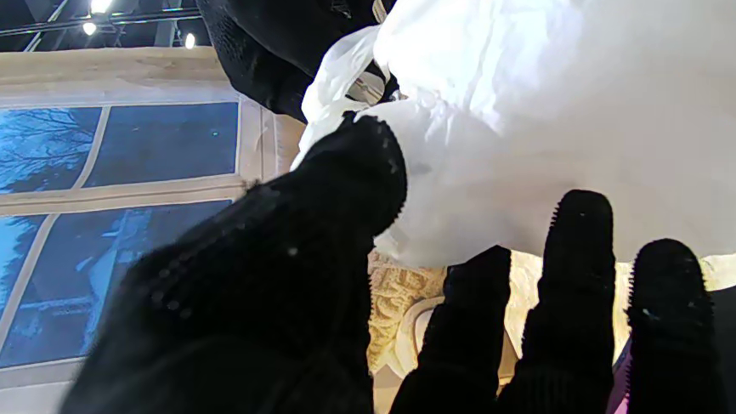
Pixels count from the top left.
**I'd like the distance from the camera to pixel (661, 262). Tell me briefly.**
110 mm from the camera.

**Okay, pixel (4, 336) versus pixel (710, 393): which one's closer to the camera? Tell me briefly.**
Pixel (710, 393) is closer to the camera.

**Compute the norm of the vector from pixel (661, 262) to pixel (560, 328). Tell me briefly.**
31 mm or so.

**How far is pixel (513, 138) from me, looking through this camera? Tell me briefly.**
Roughly 110 mm.

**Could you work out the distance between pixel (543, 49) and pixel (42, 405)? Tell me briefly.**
It comes to 551 mm.

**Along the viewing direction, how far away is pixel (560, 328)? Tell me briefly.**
Estimated at 110 mm.

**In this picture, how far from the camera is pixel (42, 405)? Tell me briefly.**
I'd say 467 mm.

